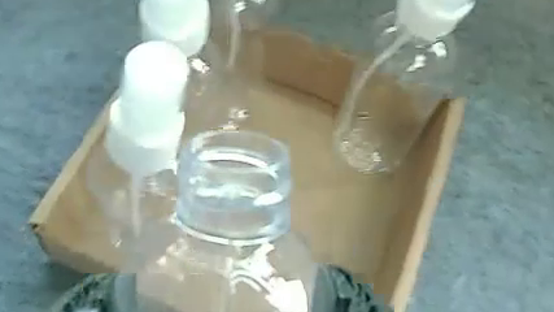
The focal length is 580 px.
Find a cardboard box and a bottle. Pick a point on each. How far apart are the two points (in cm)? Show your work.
Cardboard box: at (365, 224), depth ≈ 29.6 cm
Bottle: at (397, 90), depth ≈ 25.6 cm
Gap across the image ≈ 6.2 cm
Depth gap = 29.6 - 25.6 = 4.0 cm
Total distance = √(gap across the image² + depth gap²) = √(6.2² + 4.0²) = 7.4 cm
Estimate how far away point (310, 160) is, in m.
0.31
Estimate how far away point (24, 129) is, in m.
0.31
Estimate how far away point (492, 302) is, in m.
0.28
